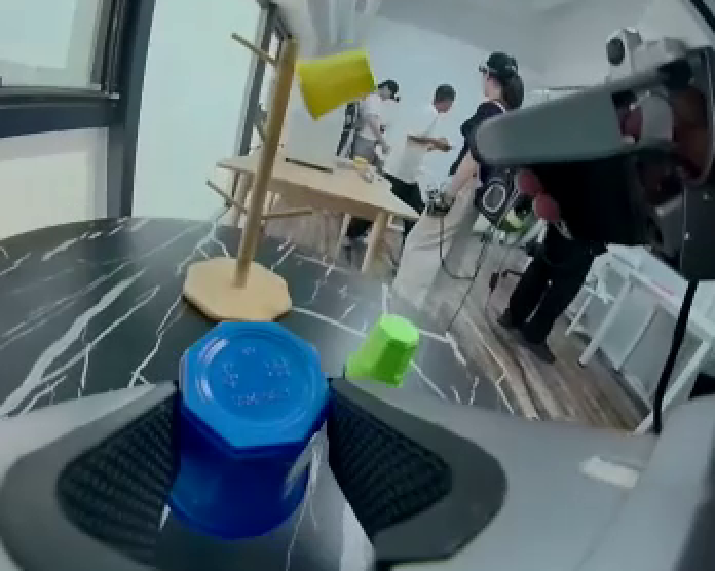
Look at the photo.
Operator: Which one is closer to the lens, the surface at [74, 210] or the blue cup at [251, 424], in this image?
Robot: the blue cup at [251, 424]
Operator: What is the depth separation between the surface at [33, 77] and the surface at [227, 128], the farther of the two?
Robot: 153.8 centimetres
Operator: Check which of the surface at [48, 85] and the surface at [171, 438] is farther from the camera.
Robot: the surface at [48, 85]
Operator: So how far away from us is the surface at [387, 21] in this picture?
Robot: 330.7 centimetres
Operator: please estimate depth for the surface at [167, 56]
Robot: 84.1 centimetres
